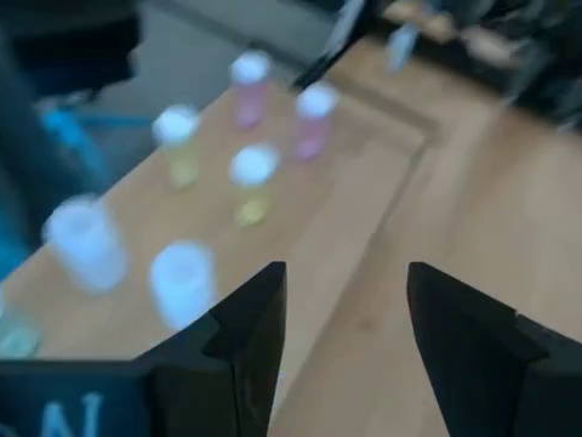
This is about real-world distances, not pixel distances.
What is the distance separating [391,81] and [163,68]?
1489mm

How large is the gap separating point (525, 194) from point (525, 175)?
0.141ft

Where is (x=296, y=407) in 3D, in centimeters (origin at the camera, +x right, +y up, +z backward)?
(0.5, -18.1, -37.7)

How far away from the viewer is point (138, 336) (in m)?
0.254

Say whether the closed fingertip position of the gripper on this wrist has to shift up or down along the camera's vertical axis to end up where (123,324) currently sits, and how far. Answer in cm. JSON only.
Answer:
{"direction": "down", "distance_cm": 5.1}

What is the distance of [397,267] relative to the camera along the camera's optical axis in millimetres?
480

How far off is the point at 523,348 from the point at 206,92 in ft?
6.224

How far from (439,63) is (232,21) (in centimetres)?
174.6

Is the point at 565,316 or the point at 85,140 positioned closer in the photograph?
the point at 565,316

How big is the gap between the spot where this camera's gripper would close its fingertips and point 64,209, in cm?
18.8

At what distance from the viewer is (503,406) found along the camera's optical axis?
0.204 ft

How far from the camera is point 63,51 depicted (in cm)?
97.7

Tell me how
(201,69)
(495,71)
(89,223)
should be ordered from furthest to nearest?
(201,69) → (495,71) → (89,223)

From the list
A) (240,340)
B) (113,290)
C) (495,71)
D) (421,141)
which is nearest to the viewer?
(240,340)

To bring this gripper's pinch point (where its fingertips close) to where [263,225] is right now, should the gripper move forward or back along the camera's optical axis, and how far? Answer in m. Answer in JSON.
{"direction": "forward", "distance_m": 0.205}

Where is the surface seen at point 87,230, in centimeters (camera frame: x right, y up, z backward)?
(-11.5, -0.6, -22.5)

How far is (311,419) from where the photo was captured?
14.68 inches

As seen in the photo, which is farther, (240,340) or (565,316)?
(565,316)

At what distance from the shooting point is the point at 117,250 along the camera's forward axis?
0.254 meters

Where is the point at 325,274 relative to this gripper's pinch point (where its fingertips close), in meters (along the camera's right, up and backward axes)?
(0.012, -0.025, -0.188)

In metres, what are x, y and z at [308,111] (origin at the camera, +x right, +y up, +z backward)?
(0.014, 0.085, -0.310)

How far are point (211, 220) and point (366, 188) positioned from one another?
13.9 cm

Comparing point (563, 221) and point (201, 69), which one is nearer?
point (563, 221)

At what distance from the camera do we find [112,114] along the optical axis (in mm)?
1656

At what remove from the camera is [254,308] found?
0.256 feet

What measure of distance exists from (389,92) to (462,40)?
17.1 centimetres

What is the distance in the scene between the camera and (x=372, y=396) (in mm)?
391
